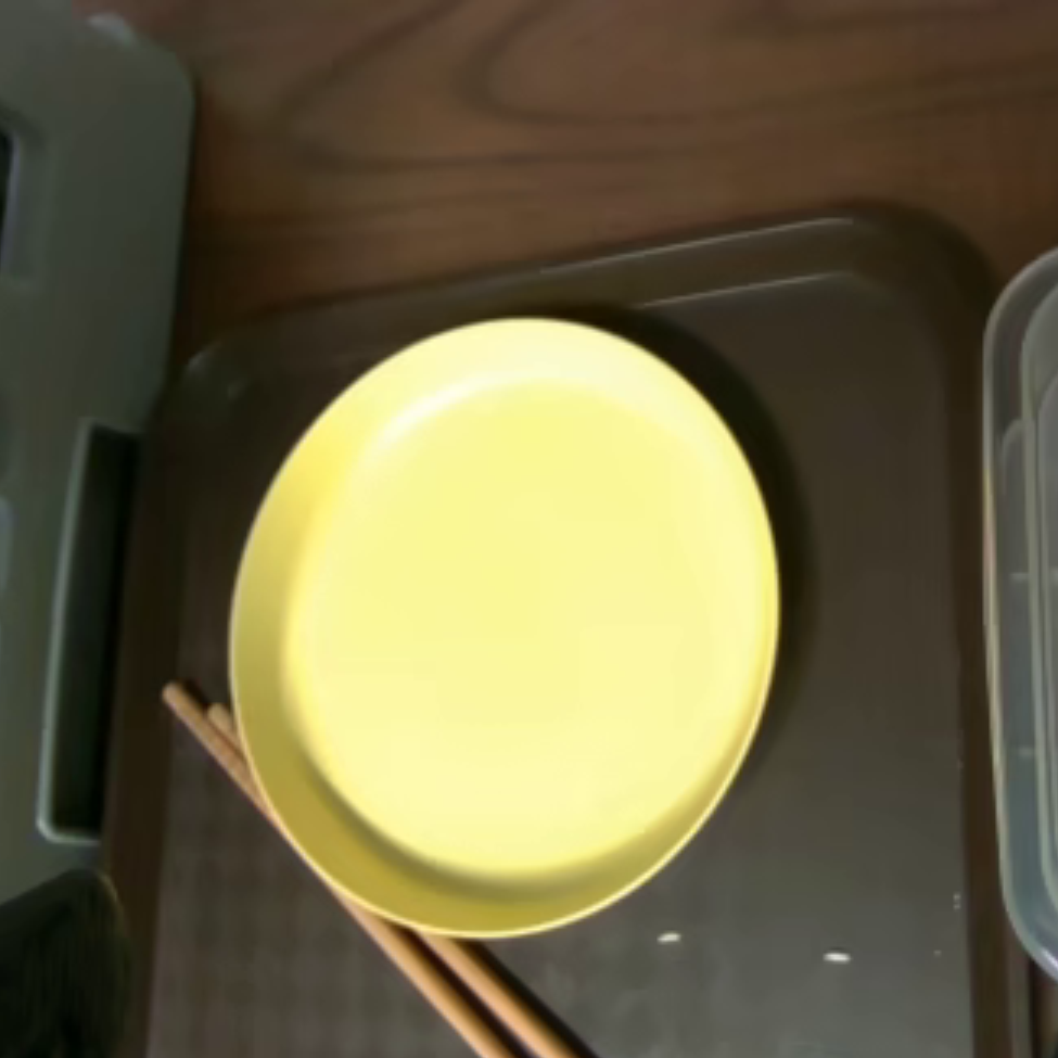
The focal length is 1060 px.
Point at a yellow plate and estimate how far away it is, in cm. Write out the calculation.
Location: (502, 600)
Opposite edges: (504, 323), (504, 932)
Size in the image = 932 − 323 = 609 px
Actual size ≈ 18.5 cm
Distance from the camera = focal length × actual size / size in the image = 1060 × 18.5 / 609 = 32.2 cm
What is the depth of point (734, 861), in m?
0.29
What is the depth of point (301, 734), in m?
0.35
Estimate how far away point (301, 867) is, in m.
0.35
